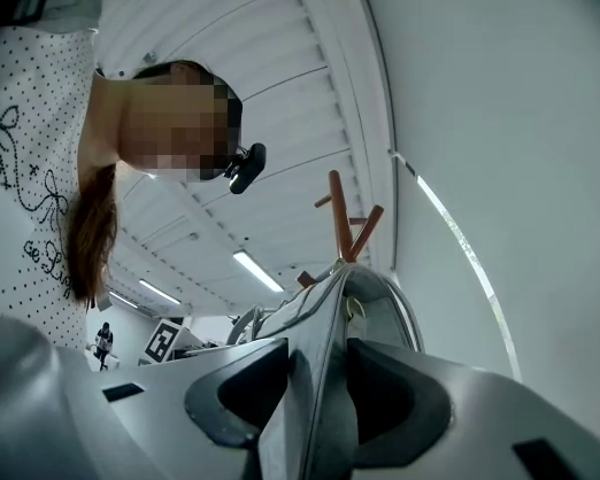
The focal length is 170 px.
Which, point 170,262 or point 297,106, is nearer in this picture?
point 297,106

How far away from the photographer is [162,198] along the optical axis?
6.285 feet

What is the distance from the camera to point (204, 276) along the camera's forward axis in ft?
10.720

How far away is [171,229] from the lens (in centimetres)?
231.1

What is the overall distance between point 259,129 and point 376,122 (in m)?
0.965

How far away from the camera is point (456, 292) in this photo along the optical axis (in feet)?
2.006

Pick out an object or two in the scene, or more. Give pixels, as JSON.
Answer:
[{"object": "backpack", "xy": [315, 443]}]

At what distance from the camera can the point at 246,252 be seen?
2.164 meters

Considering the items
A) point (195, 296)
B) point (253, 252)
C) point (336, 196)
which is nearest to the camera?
point (336, 196)

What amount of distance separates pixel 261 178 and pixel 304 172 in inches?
17.30

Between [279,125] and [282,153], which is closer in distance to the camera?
[279,125]

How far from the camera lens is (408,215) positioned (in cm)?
122.3

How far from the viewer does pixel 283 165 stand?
1.647m

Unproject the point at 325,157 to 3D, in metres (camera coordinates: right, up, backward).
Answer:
(0.234, 0.783, -1.564)

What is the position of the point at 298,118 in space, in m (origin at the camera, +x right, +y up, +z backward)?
(-0.031, 1.026, -1.325)

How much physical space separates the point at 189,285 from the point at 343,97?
436.1cm

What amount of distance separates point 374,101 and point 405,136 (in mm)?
339

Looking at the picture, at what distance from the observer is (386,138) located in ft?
3.611
